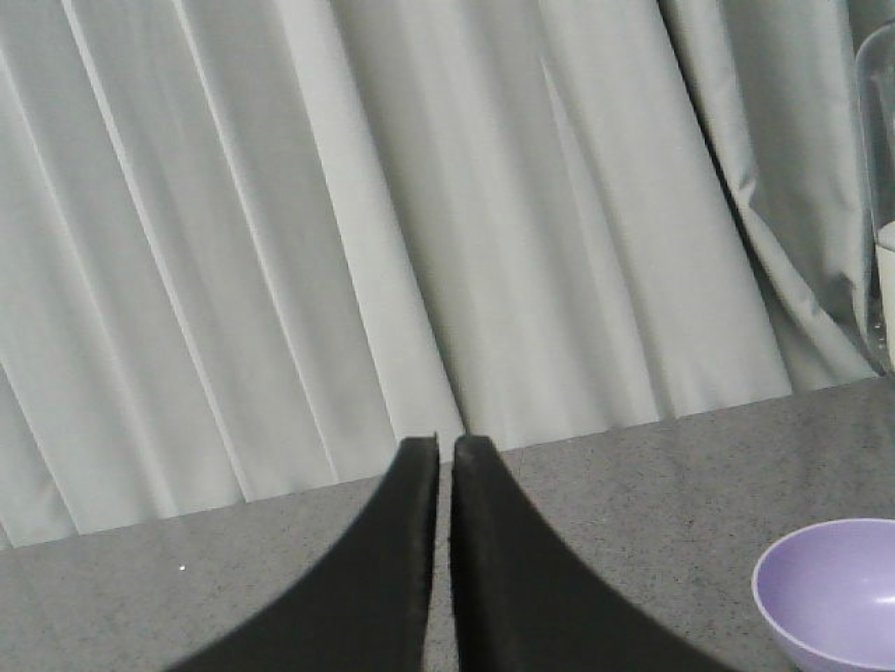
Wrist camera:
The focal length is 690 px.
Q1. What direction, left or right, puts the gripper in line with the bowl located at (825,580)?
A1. Right, no doubt.

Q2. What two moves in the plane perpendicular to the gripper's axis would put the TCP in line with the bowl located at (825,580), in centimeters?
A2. Move the gripper 25.3cm right and 25.9cm down.

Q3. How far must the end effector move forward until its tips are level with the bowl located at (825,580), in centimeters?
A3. 26.2cm.

